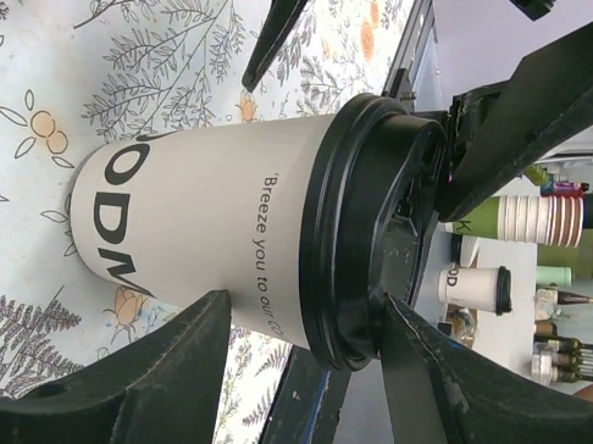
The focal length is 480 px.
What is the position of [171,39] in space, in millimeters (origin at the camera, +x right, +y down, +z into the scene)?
(-59, -87, 232)

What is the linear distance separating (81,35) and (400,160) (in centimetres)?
13.6

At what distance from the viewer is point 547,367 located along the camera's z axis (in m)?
2.266

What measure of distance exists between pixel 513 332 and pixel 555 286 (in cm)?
47.3

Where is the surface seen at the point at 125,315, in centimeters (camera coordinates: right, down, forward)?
(-7.5, 4.1, 20.8)

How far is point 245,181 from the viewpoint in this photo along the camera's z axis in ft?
0.463

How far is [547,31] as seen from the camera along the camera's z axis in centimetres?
69.4

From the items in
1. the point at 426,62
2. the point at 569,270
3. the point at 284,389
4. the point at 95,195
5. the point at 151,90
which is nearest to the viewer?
the point at 95,195

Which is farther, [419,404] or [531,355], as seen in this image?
[531,355]

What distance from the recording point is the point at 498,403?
66 millimetres

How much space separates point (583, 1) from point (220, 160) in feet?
2.304

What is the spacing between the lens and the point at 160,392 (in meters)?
0.081

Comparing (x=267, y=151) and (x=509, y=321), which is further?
(x=509, y=321)

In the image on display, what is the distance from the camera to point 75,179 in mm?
185

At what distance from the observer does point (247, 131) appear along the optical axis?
0.160 m

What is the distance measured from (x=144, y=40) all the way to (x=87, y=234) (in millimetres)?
95

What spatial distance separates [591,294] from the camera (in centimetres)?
255.7

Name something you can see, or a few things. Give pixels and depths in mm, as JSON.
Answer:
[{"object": "cup", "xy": [208, 236], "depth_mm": 145}]
